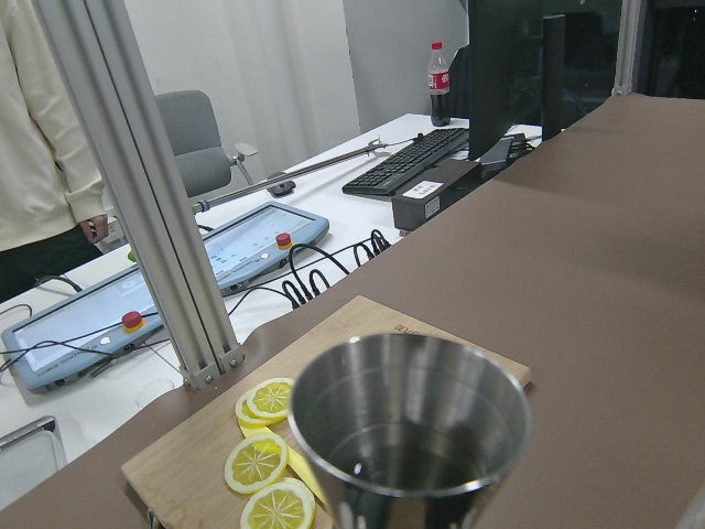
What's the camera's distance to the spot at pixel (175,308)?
Around 52.3 centimetres.
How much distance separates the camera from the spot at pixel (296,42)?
Around 238.1 centimetres.
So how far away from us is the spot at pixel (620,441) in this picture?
Around 43.8 centimetres.
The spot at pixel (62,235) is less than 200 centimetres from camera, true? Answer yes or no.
Yes.
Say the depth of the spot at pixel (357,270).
Around 74.3 centimetres.
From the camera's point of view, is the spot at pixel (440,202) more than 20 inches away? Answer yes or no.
Yes.
